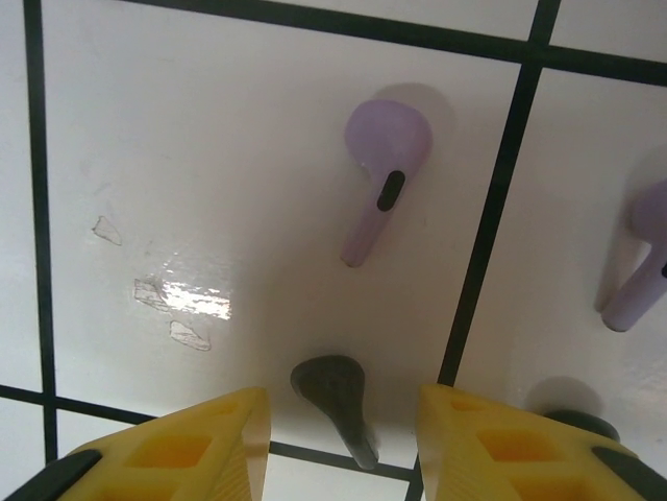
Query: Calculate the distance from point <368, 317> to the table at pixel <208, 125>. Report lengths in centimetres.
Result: 5.4 cm
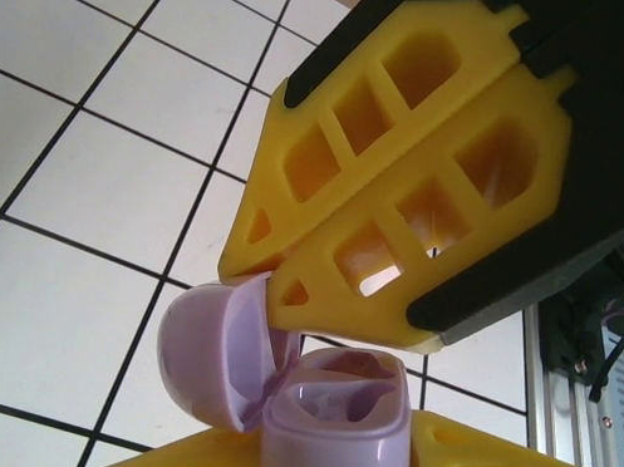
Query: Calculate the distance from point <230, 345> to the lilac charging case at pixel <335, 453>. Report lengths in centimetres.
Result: 2.2 cm
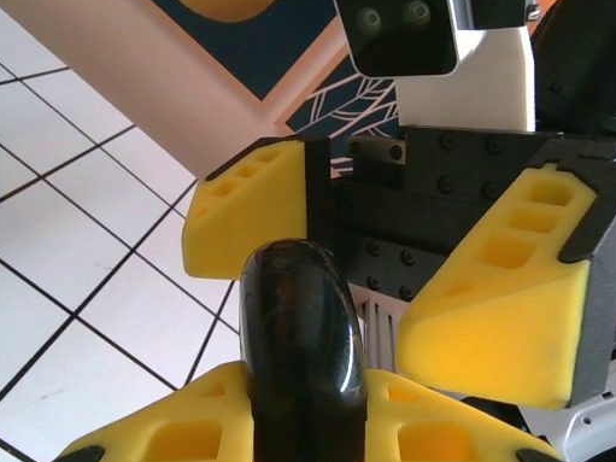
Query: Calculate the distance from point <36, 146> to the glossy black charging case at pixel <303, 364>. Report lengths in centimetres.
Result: 44.8 cm
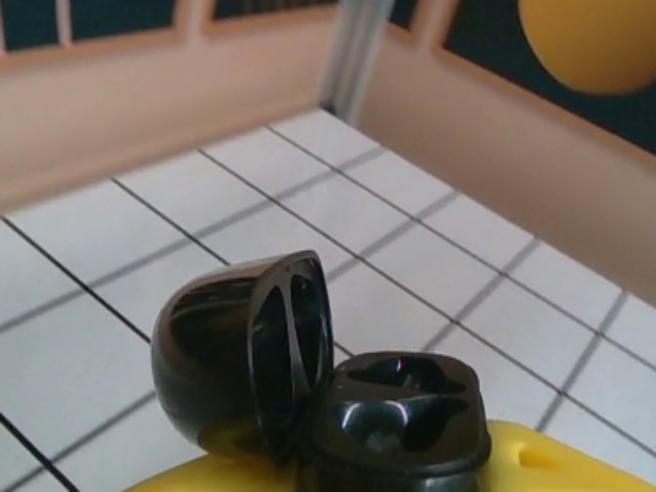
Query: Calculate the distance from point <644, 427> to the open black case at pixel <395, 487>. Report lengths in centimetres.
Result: 52.5 cm
